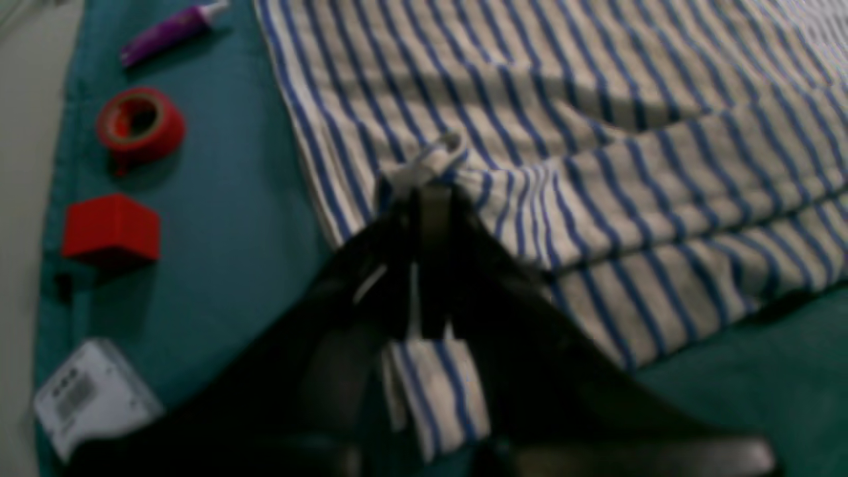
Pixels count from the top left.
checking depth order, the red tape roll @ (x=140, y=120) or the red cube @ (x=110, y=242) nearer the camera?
The red cube.

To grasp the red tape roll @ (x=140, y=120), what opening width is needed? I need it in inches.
1.9 inches.

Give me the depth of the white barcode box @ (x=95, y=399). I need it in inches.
6.8 inches.

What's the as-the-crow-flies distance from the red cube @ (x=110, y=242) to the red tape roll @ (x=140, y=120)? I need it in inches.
4.2 inches.

